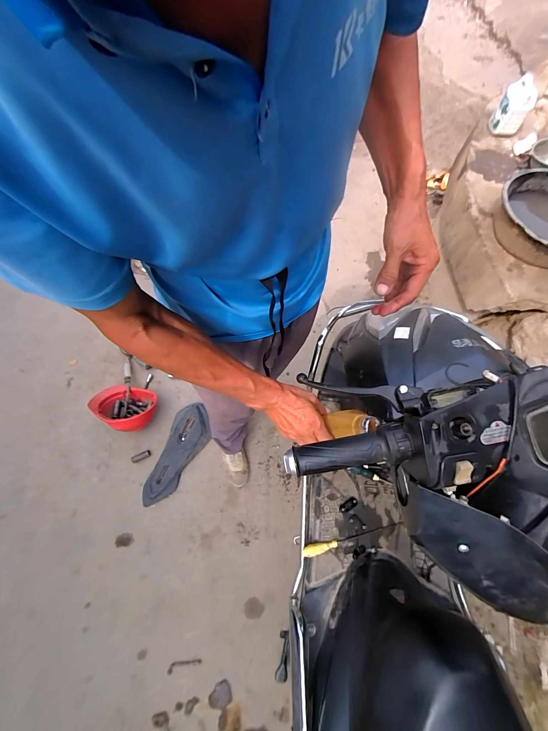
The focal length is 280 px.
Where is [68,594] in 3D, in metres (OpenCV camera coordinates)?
(-0.714, 0.795, 0.978)

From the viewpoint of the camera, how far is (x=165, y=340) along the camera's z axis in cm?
37.4

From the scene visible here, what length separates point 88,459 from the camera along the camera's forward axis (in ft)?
3.961

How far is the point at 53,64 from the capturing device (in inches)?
5.63

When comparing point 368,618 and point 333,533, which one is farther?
point 333,533

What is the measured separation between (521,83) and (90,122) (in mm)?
1993

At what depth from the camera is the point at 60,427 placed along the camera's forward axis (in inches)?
49.78

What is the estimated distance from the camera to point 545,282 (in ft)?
3.522

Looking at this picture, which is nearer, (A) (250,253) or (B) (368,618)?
(A) (250,253)

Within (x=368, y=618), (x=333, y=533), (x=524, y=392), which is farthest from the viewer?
(x=333, y=533)

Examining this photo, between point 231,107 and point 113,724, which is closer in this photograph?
point 231,107

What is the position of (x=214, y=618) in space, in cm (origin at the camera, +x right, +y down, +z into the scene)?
(-21.7, 92.4, 102.9)

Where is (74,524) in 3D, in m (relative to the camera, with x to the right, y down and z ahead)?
(-0.762, 0.604, 1.074)

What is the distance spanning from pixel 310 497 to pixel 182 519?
572 millimetres

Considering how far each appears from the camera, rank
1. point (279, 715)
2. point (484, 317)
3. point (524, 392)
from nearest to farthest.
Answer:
point (524, 392), point (279, 715), point (484, 317)

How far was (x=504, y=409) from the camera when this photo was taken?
299mm

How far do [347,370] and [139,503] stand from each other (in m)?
1.064

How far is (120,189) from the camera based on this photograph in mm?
206

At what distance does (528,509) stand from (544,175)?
1.368 metres

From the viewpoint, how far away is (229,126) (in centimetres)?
18.3

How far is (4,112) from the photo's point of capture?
160mm

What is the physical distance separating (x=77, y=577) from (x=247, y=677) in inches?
26.81

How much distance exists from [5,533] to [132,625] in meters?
0.574
